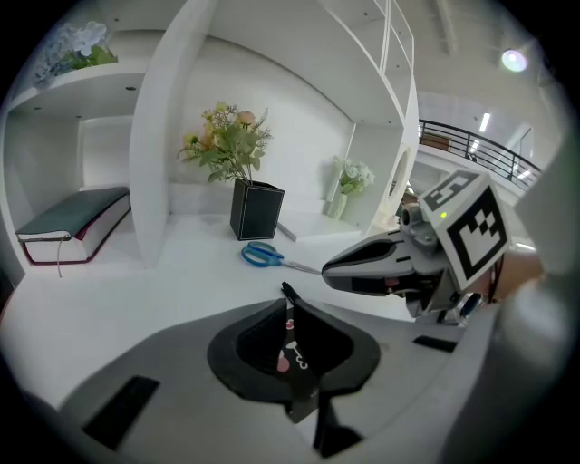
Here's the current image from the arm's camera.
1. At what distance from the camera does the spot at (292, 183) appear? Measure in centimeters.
51.8 centimeters
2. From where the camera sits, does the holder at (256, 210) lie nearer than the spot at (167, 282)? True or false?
False
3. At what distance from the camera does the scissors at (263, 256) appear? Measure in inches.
9.6 inches
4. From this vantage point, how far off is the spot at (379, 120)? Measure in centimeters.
42.3 centimeters
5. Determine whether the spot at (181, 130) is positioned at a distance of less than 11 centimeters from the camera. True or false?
False
